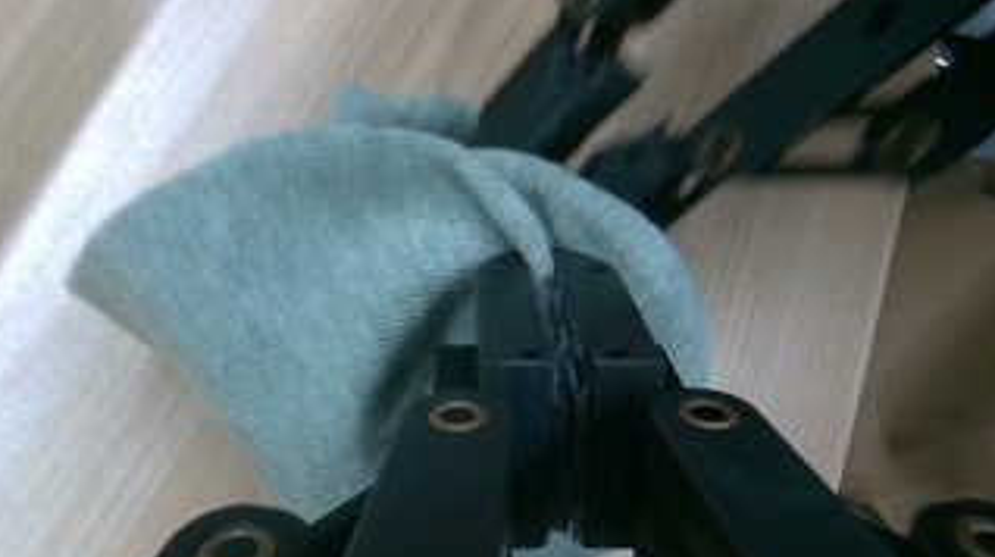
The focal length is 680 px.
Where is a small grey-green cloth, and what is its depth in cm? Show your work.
Location: (286, 264)
Opposite edges: (170, 359), (619, 203)
Size in pixels = sqrt((619 - 170)^2 + (359 - 203)^2) = 475 px
Actual size ≈ 6.0 cm
Depth = focal length * actual size / size in pixels = 680 * 6.0 / 475 = 8.6 cm
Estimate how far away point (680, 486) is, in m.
0.064
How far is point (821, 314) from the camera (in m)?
0.160
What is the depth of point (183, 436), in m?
0.120
